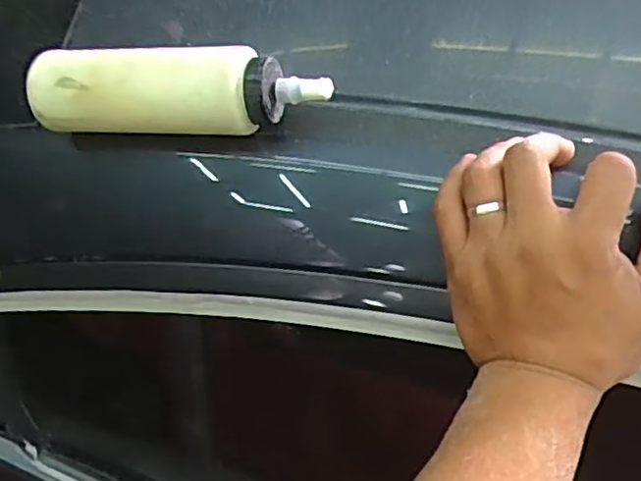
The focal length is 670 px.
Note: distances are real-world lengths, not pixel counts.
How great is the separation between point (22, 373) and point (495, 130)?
486mm

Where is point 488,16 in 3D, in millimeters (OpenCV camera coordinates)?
(110, -147, 437)

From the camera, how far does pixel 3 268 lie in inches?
20.78

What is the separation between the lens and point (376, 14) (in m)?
0.457

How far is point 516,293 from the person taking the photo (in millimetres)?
345

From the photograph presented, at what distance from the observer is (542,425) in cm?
31.0

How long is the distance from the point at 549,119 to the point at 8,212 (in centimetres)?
39.6

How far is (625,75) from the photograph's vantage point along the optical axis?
398 millimetres

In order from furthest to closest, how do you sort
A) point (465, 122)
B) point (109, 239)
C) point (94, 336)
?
point (94, 336), point (109, 239), point (465, 122)

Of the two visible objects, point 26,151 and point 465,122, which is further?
point 26,151

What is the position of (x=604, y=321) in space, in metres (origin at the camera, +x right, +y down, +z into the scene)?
(0.140, 0.040, 0.330)

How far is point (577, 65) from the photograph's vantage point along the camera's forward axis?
406 millimetres

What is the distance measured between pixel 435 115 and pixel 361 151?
2.00 inches

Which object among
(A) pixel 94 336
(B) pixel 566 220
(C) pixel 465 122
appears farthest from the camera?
(A) pixel 94 336

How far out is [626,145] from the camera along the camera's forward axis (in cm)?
38.6

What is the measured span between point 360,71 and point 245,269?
152 mm

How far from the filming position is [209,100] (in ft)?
1.303

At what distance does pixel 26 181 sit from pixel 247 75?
207 mm

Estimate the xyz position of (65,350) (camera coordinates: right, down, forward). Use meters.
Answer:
(-0.243, 0.105, 0.634)

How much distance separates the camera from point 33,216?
50.3 cm

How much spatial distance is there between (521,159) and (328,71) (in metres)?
0.153

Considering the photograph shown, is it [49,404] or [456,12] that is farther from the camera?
[49,404]

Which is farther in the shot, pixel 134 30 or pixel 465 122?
pixel 134 30
